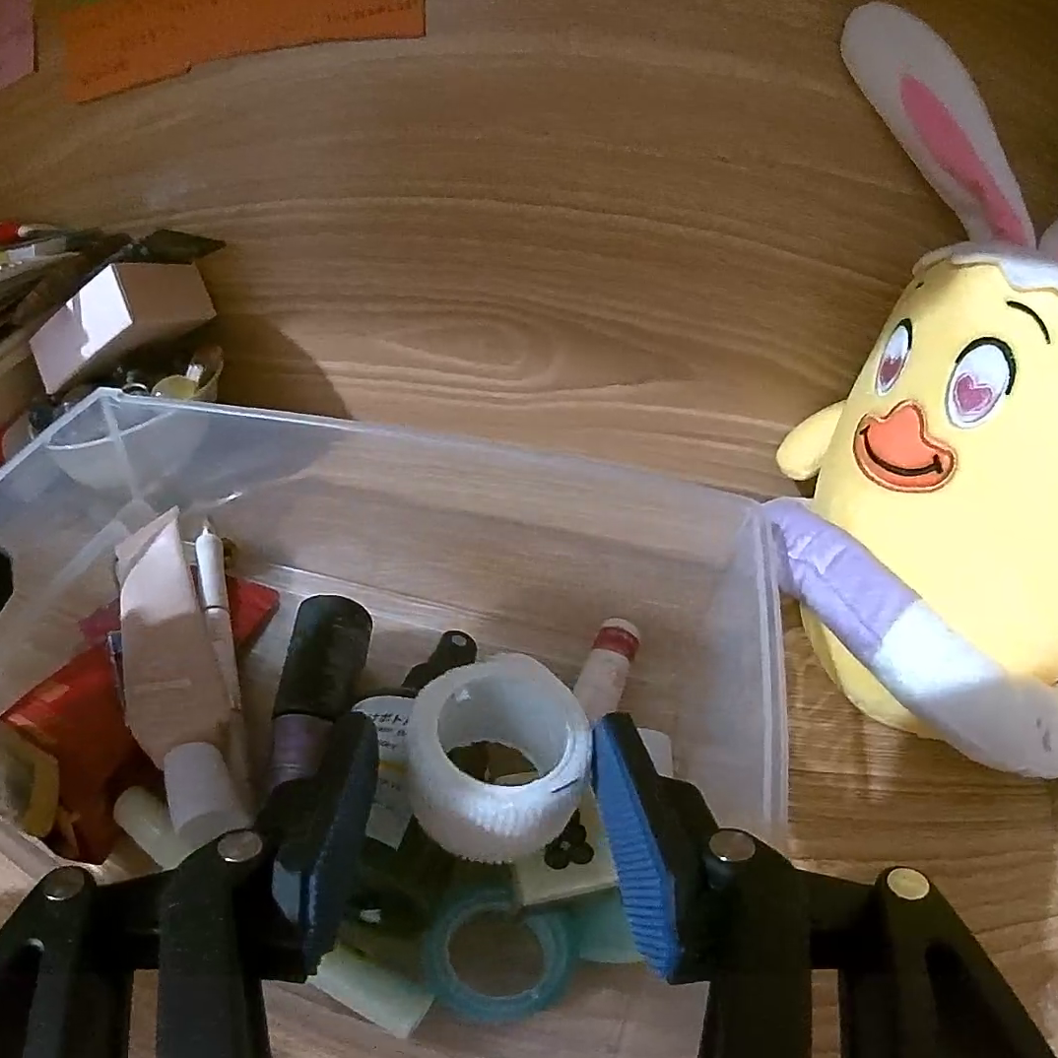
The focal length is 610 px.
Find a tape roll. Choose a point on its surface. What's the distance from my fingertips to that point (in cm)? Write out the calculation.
Where the fingertips would meet: pixel (484, 748), depth ≈ 12.9 cm
Tape roll: pixel (515, 702), depth ≈ 12.5 cm
Ahead = object depth − fingertip depth = 12.5 − 12.9 = -0.4 cm
Right of the fingertips ≈ 0.6 cm
Down from the fingertips ≈ -1.1 cm
Total distance = √(ahead² + right² + down²) = √((-0.4)² + 0.6² + (-1.1)²) = 1.3 cm
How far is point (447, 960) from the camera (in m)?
0.126
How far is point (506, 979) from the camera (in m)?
0.125
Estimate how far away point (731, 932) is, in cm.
6.0
